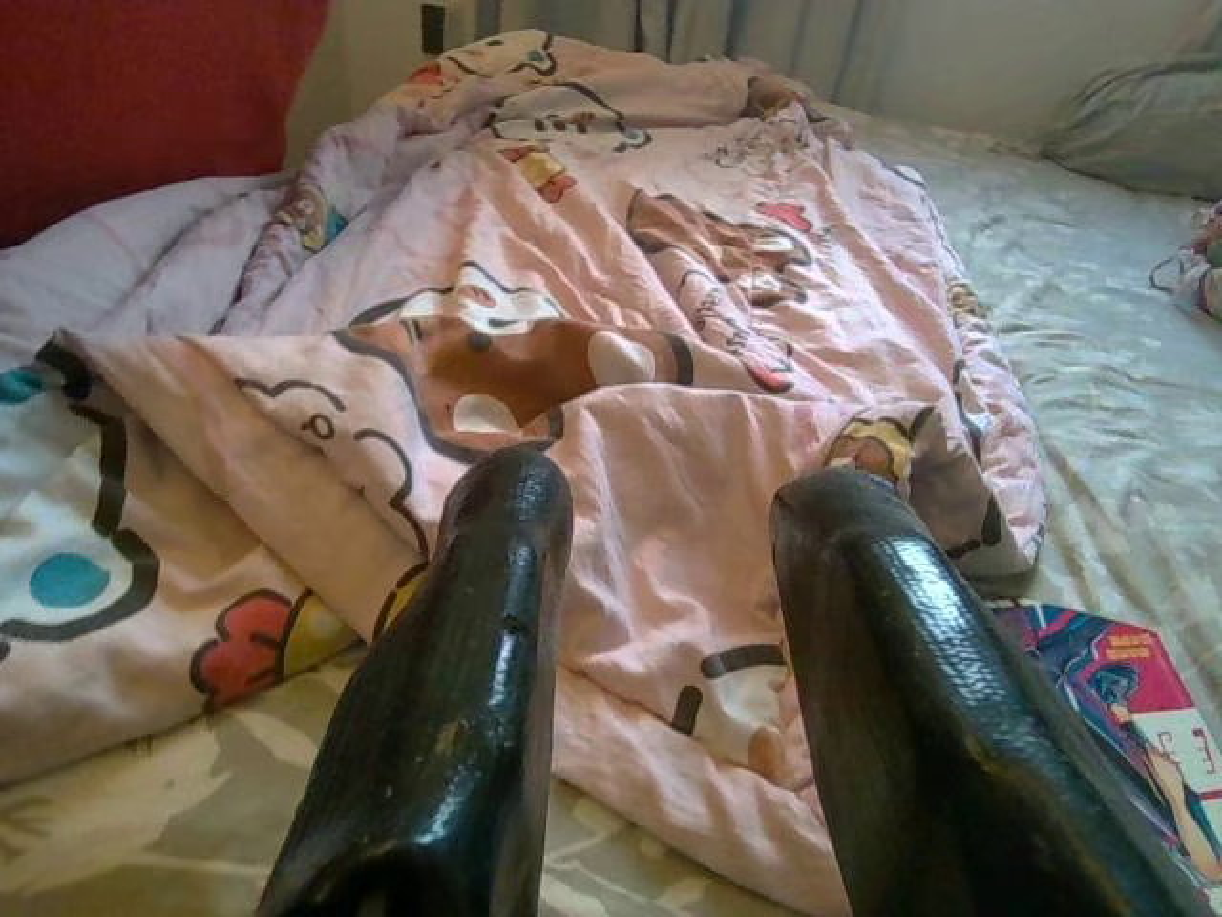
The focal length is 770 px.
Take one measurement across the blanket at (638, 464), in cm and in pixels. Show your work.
Physical span ≈ 55.4 cm
Edges: (29, 365), (1041, 531)
Span in pixels = √((1041 - 29)² + (531 - 365)²) = 1026 px
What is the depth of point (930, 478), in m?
0.40
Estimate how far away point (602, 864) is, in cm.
29.1
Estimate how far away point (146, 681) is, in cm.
28.6
